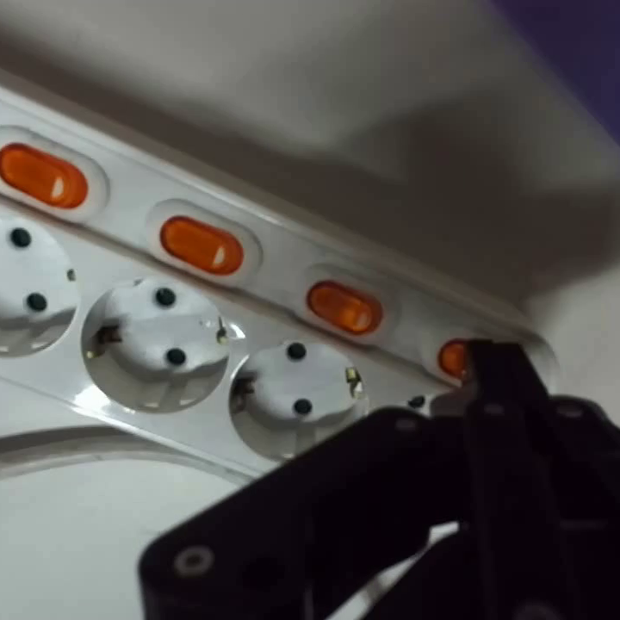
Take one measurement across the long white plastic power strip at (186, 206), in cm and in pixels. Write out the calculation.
Actual span ~ 2.7 cm
Endpoints: (162, 262), (204, 168)
Span in the image = sqrt((204 - 162)**2 + (262 - 168)**2) = 103 px
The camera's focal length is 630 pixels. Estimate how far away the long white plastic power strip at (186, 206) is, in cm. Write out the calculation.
Depth = focal length * actual span / span in the image = 630 * 2.7 / 103 = 16.5 cm
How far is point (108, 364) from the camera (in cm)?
17.5
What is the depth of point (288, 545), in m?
0.09
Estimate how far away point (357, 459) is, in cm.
10.8
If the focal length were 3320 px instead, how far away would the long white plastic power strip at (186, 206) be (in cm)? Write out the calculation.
Depth = focal length * actual span / span in the image = 3320 * 2.7 / 103 = 87.0 cm
